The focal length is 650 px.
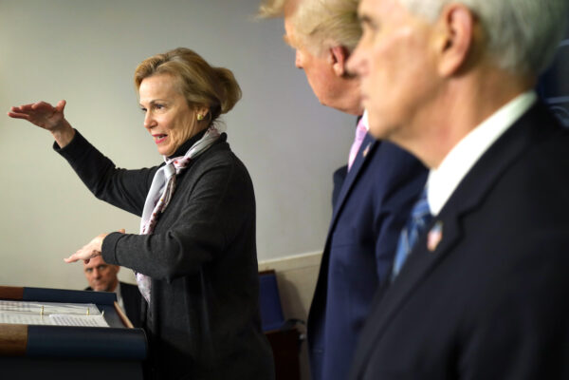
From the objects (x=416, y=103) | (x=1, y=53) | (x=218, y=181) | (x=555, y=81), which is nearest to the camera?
(x=416, y=103)

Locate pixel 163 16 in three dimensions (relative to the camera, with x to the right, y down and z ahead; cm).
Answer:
(-78, -112, 422)

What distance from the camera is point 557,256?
634mm

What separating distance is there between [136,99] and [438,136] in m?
3.58

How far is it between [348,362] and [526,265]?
0.65m

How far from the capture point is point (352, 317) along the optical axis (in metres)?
1.22

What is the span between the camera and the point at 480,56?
2.43 feet

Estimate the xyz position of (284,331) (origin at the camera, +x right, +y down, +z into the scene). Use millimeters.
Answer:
(-3, 955, 4438)

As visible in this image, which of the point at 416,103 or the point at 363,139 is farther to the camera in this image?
the point at 363,139

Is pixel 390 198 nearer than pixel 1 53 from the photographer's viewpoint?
Yes

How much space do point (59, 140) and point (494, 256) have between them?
5.99 ft

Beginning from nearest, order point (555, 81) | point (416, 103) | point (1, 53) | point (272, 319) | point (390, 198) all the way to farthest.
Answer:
point (416, 103), point (390, 198), point (555, 81), point (1, 53), point (272, 319)

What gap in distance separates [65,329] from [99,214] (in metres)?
2.76

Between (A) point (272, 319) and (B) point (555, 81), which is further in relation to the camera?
(A) point (272, 319)

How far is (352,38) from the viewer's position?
125 centimetres

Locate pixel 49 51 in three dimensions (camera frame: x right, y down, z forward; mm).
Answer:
(-1402, -824, 3908)

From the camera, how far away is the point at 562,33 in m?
0.79

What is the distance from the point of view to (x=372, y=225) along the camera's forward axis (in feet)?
3.89

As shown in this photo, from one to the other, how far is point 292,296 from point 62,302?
3.00 metres

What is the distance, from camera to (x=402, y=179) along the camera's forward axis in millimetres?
1159

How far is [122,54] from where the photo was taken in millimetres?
4090

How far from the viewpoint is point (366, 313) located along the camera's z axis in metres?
1.22

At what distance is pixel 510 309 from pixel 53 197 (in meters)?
3.67
